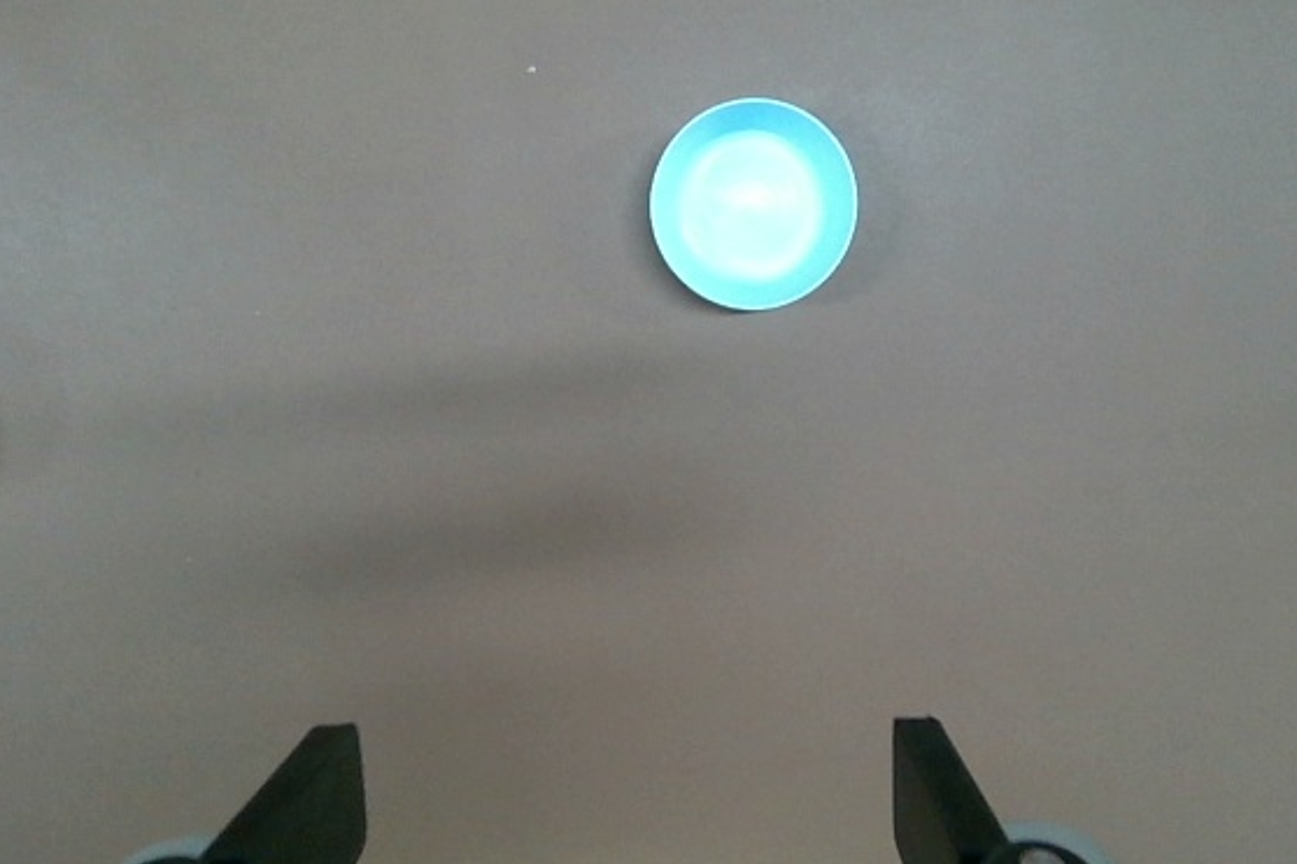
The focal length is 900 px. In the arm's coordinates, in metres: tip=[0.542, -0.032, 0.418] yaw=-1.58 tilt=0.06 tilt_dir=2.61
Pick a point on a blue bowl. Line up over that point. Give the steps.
Blue bowl: pixel (753, 187)
Where the gripper would land: (684, 389)
Gap right in the image ≈ 0.044 m
Gap up in the image ≈ 0.127 m
Image right, in the arm's axes = (cos(yaw), sin(yaw)) = (cos(-1.58), sin(-1.58)) = (-0.009, -1.000)
Image up, in the arm's axes = (-sin(yaw), cos(yaw)) = (1.000, -0.009)
Move = gap right × image right + gap up × image up = 0.044 × (-0.009, -1.000) + 0.127 × (1.000, -0.009) = (0.127, -0.045) m
Target = tip + move = (0.542, -0.032) + (0.127, -0.045) = (0.669, -0.077) m
Distance to move = √(0.127² + (-0.045)²) = 0.135 m
Already lined up (within 0.02 m)? 0.135 ≥ 0.02, so no
